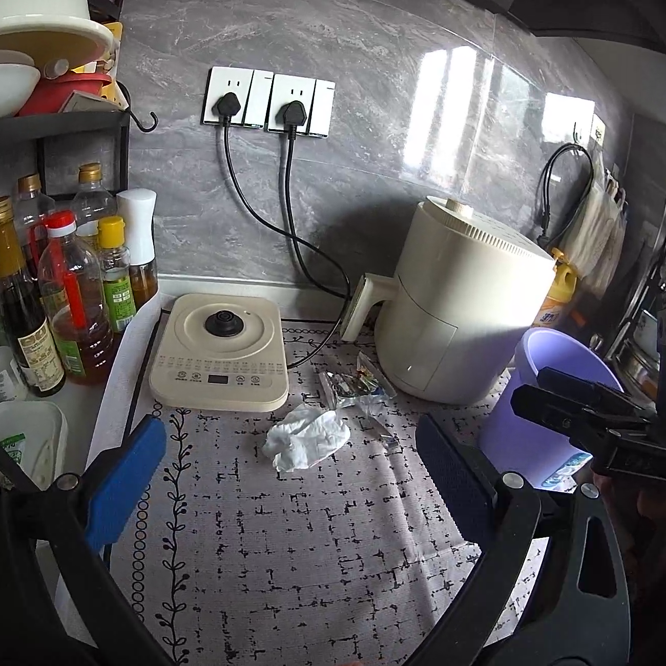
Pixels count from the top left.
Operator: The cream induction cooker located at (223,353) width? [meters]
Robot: It measures about 0.171 meters.
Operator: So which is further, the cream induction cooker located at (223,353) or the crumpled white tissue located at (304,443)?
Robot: My answer is the cream induction cooker.
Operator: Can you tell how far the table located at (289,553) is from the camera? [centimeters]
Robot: Estimated at 23.7 centimeters.
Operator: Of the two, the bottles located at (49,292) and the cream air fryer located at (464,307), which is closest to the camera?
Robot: The bottles is closer to the camera.
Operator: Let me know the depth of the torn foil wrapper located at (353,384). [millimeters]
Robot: Roughly 401 millimeters from the viewpoint.
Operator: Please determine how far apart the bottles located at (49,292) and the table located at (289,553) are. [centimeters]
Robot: Somewhere around 35.9 centimeters.
